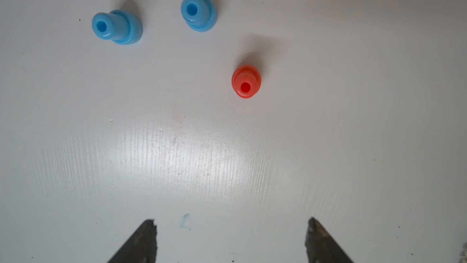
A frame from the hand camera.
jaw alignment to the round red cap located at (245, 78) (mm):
right 11, up 35
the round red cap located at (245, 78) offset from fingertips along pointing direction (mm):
101
